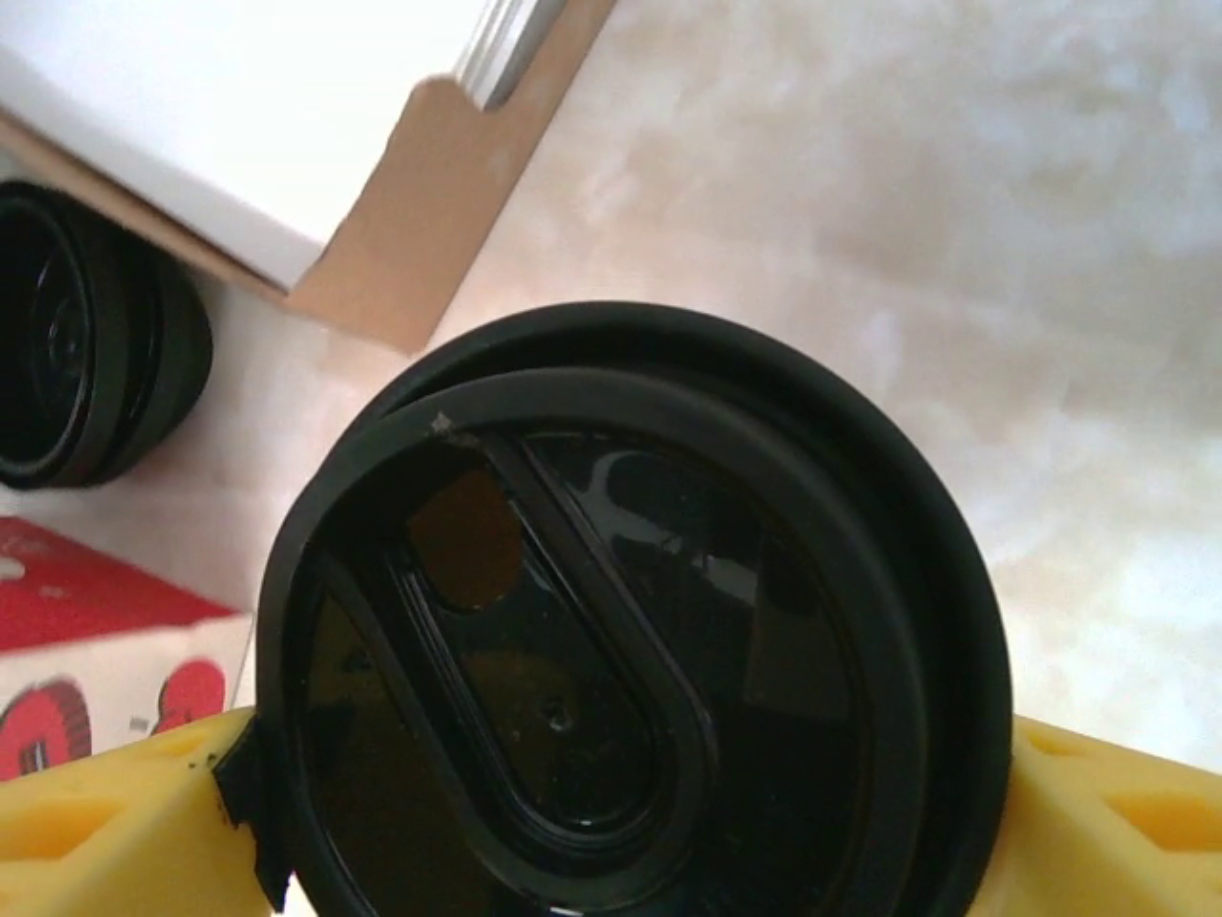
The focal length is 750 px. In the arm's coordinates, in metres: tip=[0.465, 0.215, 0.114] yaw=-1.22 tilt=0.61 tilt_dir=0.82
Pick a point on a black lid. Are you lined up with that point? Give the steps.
Black lid: at (631, 650)
Going straight down, the gripper lands at: (616, 750)
Error right in the picture ≈ 0.008 m
Error up in the picture ≈ 0.015 m
Picture right, in the arm's axes = (cos(yaw), sin(yaw)) = (cos(-1.22), sin(-1.22)) = (0.344, -0.939)
Picture up, in the arm's axes = (-sin(yaw), cos(yaw)) = (0.939, 0.344)
Move = error right * picture right + error up * picture up = 0.008 * (0.344, -0.939) + 0.015 * (0.939, 0.344) = (0.017, -0.002) m
New position = tip + move = (0.465, 0.215) + (0.017, -0.002) = (0.482, 0.213) m
Length of the move = sqrt(0.017^2 + (-0.002)^2) = 0.017 m
Lined up (within 0.02 m)? 0.017 < 0.02, so yes
